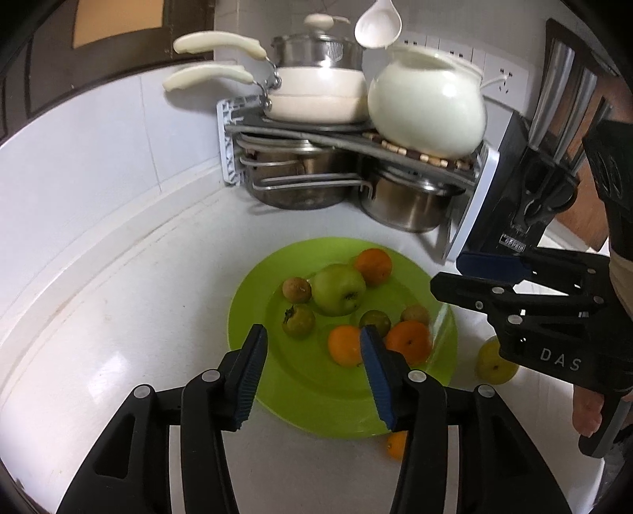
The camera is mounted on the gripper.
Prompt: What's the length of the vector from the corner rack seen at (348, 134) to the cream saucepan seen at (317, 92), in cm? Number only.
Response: 7.3

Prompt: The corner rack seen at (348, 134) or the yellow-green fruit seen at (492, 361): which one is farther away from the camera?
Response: corner rack

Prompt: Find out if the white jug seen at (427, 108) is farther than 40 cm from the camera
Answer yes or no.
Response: No.

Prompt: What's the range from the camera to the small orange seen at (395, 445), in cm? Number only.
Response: 13.3

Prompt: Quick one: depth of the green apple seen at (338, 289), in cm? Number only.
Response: 20.7

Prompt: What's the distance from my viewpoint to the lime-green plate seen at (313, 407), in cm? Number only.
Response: 16.2

